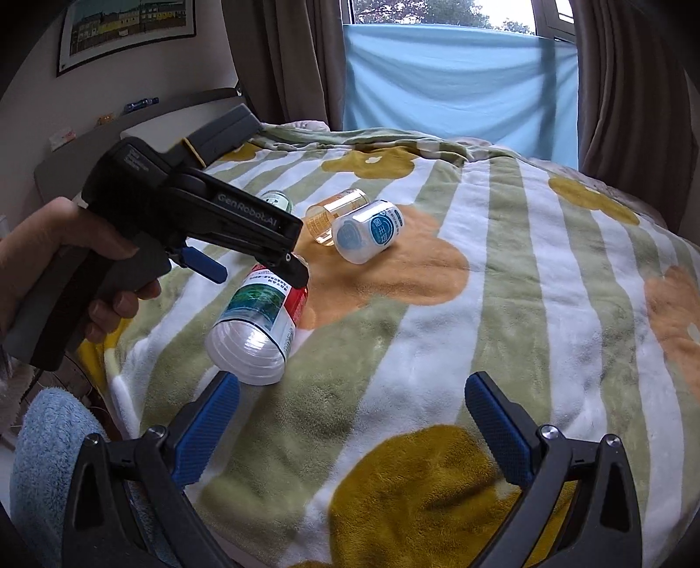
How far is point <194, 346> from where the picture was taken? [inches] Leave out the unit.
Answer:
9.1
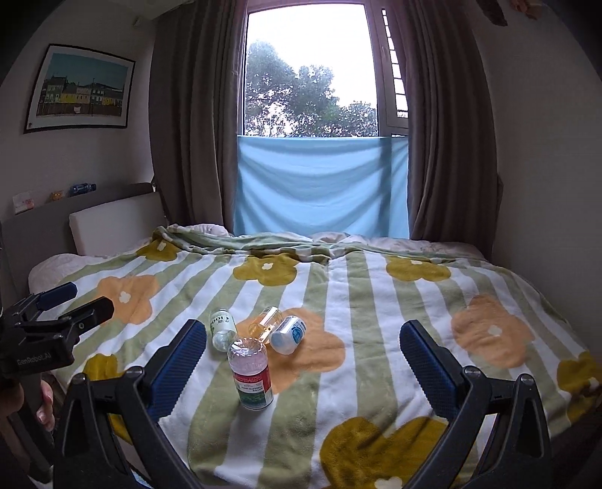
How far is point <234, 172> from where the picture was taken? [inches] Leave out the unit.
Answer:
46.1
